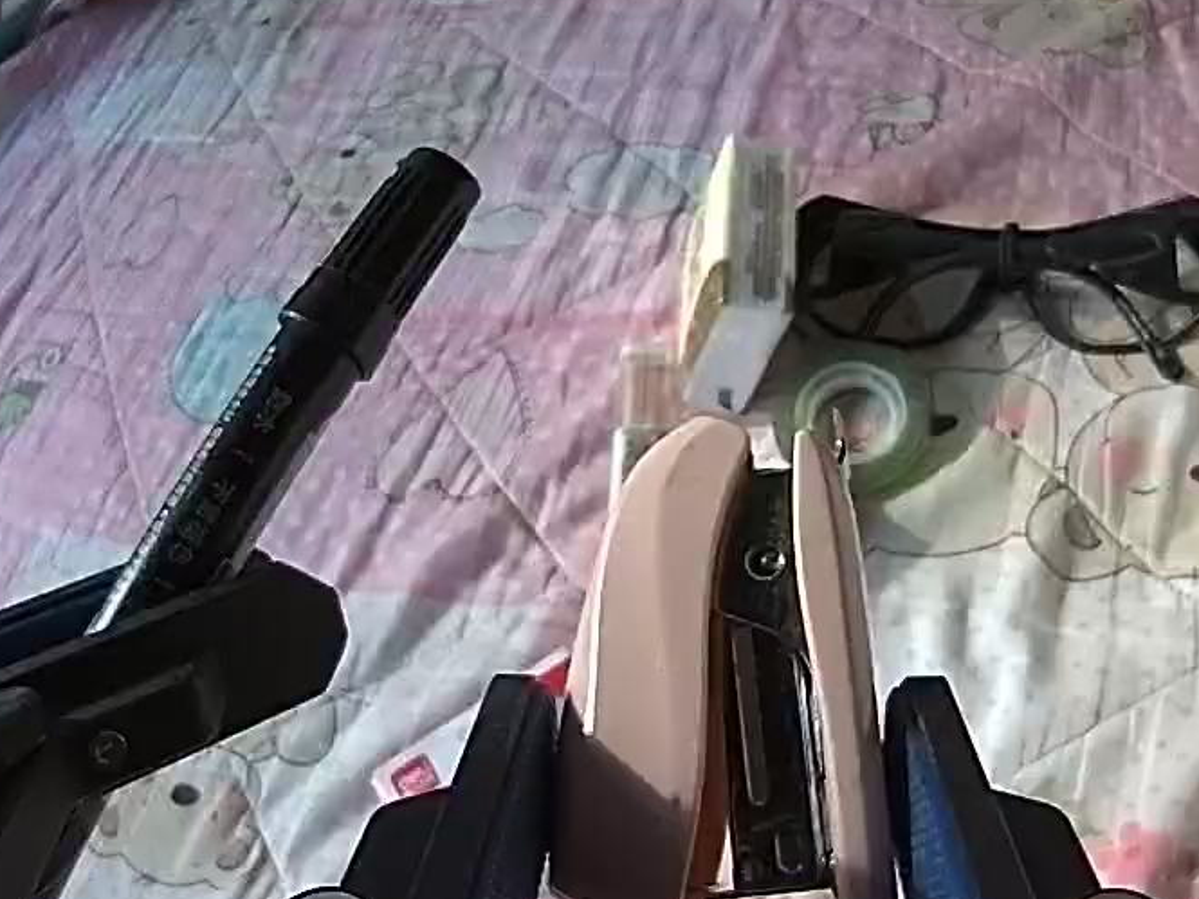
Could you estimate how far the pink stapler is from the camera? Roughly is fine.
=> ~11 cm
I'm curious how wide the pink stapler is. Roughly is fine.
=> ~3 cm
